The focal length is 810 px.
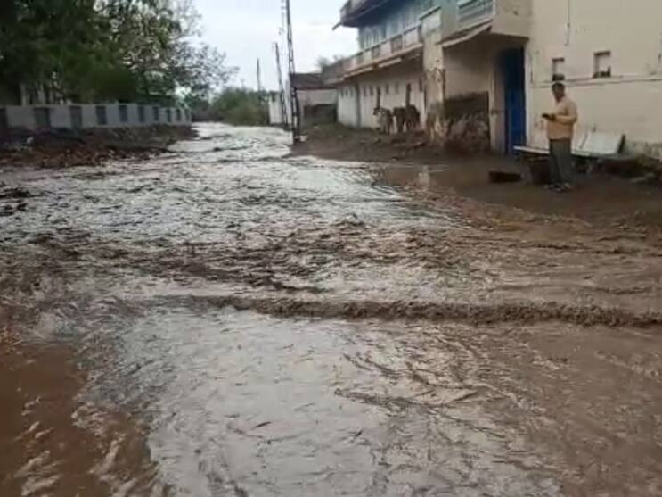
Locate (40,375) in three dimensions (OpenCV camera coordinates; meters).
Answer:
(-1.87, 0.82, 5.21)

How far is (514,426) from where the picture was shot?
13.4ft

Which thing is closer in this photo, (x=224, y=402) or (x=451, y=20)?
(x=224, y=402)

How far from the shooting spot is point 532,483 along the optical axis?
3.50 metres

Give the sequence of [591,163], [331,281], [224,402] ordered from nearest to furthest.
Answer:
[224,402]
[331,281]
[591,163]

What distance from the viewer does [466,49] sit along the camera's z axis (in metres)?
21.1

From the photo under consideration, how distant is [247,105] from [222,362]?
76482 mm

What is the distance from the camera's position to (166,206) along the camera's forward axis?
43.7 ft

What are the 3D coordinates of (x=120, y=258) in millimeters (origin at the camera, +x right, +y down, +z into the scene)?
(-2305, 107, 8862)

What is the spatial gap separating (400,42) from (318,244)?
21.5 meters

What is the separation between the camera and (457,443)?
3915 millimetres

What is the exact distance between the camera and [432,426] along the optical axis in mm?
4134

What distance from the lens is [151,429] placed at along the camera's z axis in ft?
13.9

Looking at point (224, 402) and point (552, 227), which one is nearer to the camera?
point (224, 402)

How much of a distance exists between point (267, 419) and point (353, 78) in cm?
3762

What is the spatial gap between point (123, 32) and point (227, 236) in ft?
85.0

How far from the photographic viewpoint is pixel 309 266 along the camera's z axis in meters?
7.93

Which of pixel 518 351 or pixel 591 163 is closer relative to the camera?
pixel 518 351

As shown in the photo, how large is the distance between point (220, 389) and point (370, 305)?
75.8 inches

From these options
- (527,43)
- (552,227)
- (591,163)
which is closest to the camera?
(552,227)

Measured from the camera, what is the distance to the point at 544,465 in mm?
3656

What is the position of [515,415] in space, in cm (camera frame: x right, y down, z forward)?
(96, 87, 422)

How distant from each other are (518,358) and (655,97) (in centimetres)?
966
